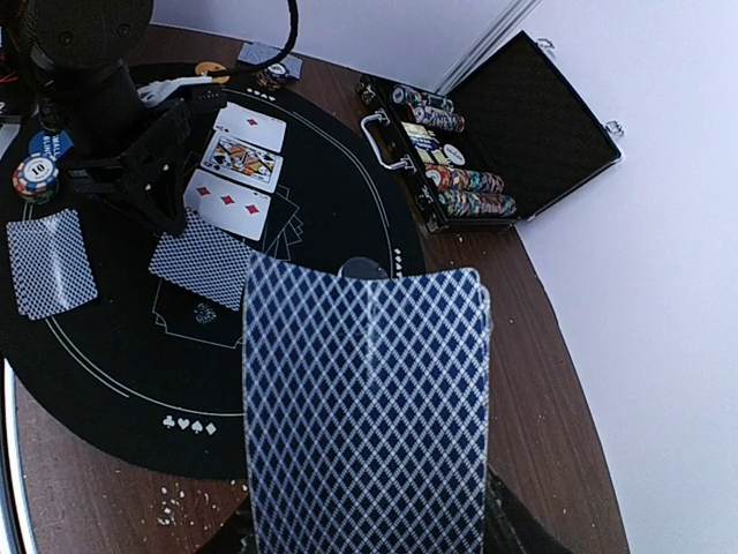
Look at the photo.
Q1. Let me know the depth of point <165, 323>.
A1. about 0.277 m

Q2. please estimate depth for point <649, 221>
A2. about 0.489 m

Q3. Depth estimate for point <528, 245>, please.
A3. about 0.660 m

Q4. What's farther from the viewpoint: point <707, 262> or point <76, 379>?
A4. point <707, 262>

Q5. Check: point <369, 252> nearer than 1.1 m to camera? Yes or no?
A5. yes

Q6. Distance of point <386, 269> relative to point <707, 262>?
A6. about 0.460 m

